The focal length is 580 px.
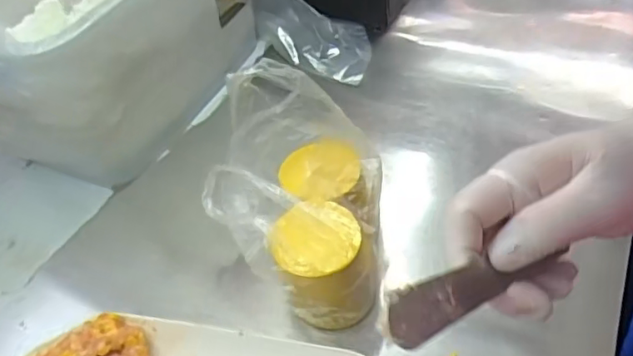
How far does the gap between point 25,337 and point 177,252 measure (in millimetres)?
153

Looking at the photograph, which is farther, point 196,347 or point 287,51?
point 287,51

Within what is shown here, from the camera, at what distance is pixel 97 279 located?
1.862ft

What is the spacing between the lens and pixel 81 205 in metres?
0.64

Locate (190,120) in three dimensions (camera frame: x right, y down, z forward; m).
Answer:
(-0.151, -0.070, 0.705)

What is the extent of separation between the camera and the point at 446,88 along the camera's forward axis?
27.23 inches

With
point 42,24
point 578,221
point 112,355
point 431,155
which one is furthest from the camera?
point 42,24

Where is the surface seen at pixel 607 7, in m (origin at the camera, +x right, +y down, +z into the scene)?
(0.494, -0.289, 0.973)

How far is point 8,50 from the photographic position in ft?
1.58

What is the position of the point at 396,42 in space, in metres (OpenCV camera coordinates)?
(0.106, -0.179, 0.767)

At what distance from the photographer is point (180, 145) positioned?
0.69 m

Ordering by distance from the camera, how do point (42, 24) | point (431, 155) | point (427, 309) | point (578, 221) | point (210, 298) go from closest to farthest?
1. point (427, 309)
2. point (578, 221)
3. point (210, 298)
4. point (431, 155)
5. point (42, 24)

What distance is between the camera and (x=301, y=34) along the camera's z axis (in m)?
0.76

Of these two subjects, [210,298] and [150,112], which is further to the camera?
[150,112]

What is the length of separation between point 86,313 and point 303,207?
235 mm

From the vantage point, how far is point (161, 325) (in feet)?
1.62

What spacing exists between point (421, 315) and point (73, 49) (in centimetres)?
40.4

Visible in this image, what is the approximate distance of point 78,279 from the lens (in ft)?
1.87

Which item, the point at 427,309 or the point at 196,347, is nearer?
the point at 427,309

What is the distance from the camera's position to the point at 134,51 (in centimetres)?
56.8

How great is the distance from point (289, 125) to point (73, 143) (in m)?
0.23

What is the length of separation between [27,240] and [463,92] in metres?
0.50

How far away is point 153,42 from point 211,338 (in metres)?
0.30
